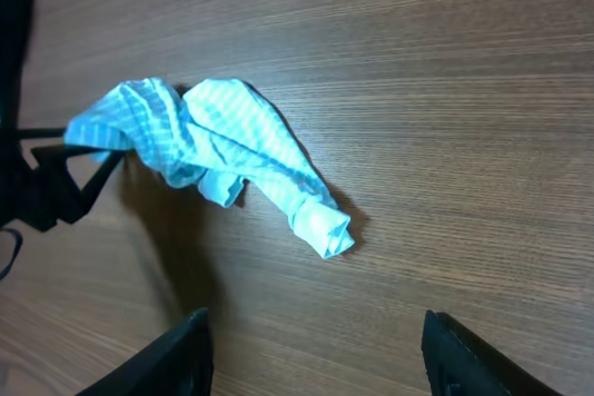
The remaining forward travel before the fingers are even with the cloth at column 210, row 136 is 24.5 centimetres.
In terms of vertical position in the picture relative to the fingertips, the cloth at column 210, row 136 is further up.
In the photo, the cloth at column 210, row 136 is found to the left of the gripper.
